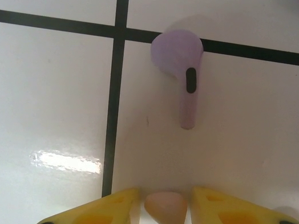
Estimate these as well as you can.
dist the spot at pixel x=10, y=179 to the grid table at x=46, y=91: 1.7 in
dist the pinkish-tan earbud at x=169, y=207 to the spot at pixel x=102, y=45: 2.5 in
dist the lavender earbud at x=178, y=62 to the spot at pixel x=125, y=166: 1.8 in
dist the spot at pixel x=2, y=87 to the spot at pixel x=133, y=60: 2.0 in
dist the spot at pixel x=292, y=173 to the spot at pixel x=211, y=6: 2.8 in
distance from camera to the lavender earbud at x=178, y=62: 2.7 in
